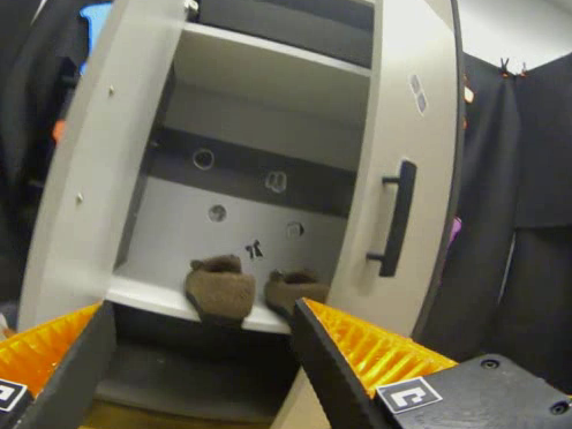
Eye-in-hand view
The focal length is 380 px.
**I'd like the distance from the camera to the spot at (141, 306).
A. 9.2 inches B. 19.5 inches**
B

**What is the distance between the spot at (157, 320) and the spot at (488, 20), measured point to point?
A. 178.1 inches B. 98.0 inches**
B

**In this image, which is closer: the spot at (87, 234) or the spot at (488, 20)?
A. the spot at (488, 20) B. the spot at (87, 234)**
B

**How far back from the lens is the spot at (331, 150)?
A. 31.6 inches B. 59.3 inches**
A

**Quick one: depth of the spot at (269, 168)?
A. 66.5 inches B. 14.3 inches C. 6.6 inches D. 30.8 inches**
D

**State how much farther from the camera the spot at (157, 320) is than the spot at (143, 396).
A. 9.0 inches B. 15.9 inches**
A

